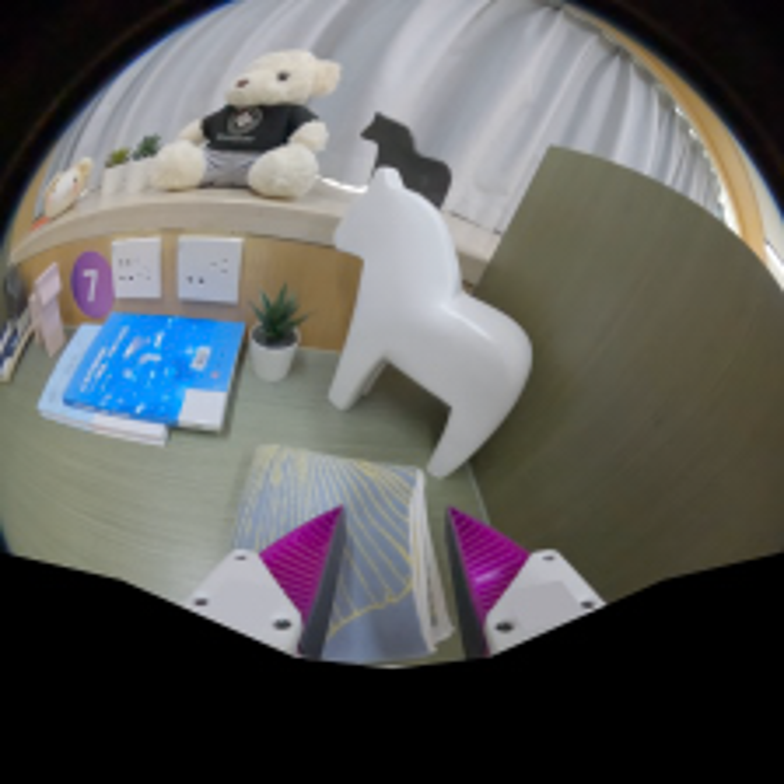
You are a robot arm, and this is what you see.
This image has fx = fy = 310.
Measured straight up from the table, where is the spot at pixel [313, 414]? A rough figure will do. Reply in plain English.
Its height is 0 cm.
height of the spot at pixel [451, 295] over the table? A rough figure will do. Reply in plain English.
Its height is 19 cm.
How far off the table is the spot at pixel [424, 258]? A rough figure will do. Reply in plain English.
It's 21 cm up.
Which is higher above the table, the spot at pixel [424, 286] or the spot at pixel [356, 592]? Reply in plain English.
The spot at pixel [424, 286] is higher.
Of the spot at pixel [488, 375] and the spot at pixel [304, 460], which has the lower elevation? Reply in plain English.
It's the spot at pixel [304, 460].
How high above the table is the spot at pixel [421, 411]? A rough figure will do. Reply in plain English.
Its height is 0 cm.
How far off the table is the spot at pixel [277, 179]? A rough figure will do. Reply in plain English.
Its height is 23 cm.
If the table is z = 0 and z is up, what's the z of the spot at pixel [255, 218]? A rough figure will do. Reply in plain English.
Its height is 18 cm.
